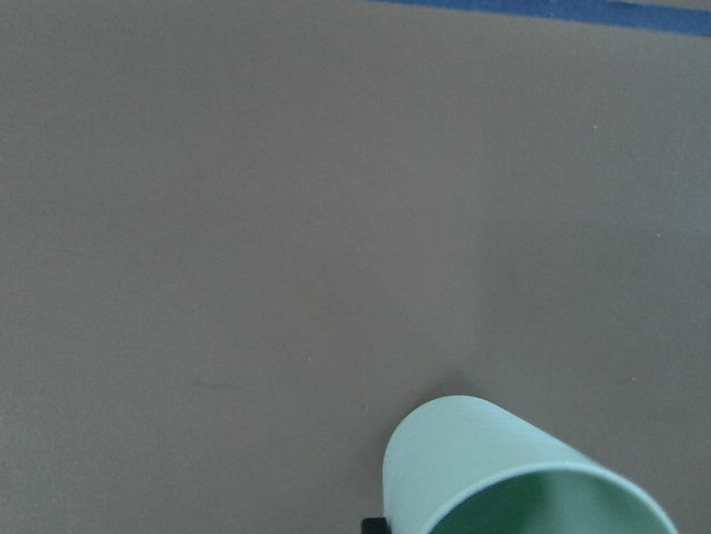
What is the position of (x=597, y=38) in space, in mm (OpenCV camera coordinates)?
(93, -88, 200)

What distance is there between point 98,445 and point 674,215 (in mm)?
245

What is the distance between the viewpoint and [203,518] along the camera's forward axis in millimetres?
208

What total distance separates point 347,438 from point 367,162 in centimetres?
10.9

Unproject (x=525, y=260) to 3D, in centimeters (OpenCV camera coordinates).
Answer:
(6.7, -0.2, 20.6)

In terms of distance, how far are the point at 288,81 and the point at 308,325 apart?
93 mm

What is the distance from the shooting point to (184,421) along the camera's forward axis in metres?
0.204

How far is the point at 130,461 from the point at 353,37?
0.185 m

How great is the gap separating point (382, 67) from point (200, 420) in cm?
15.3

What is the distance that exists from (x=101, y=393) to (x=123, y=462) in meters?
0.029

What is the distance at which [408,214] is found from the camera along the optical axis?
20.2 cm

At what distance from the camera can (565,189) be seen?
0.670ft

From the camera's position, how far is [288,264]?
201 millimetres

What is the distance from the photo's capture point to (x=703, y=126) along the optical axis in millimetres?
205

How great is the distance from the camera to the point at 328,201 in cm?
19.9

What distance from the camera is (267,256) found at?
200 millimetres

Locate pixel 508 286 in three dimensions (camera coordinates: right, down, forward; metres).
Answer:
(0.061, 0.008, 0.206)

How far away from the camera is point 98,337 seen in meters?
0.199
